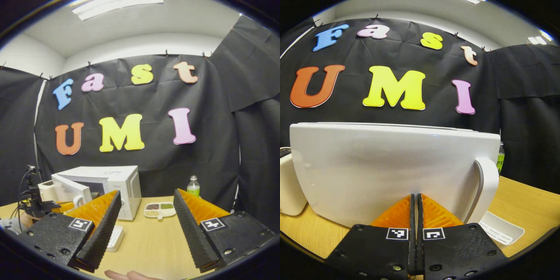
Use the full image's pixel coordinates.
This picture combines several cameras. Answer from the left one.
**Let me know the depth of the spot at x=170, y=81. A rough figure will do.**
862 mm, roughly.

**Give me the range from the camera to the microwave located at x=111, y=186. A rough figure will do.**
About 474 mm from the camera.

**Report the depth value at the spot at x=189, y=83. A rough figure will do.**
Estimated at 836 mm.

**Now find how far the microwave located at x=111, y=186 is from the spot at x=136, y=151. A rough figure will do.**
Around 412 mm, point to point.

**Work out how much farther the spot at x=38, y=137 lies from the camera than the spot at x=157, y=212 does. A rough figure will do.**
The spot at x=38, y=137 is 346 mm farther back.

